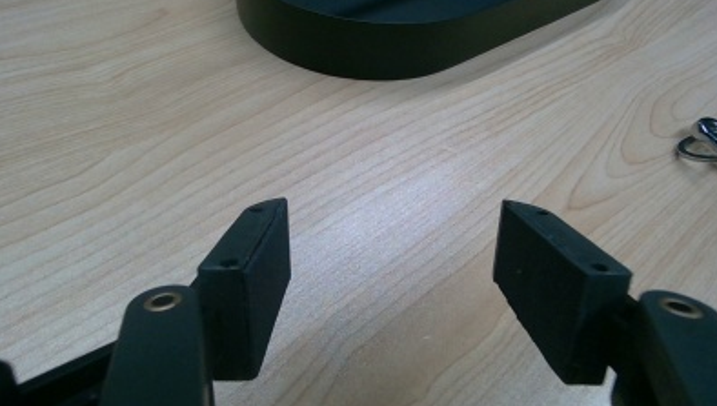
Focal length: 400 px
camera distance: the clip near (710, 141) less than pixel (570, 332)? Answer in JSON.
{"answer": false}
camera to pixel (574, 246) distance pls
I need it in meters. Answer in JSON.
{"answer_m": 0.075}
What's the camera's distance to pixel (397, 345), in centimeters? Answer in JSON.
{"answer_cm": 12.3}
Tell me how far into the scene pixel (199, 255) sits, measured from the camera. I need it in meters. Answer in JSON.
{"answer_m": 0.135}
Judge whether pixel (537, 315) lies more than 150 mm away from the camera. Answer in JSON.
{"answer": false}
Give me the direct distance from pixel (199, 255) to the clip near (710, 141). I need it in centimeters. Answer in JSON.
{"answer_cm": 22.8}
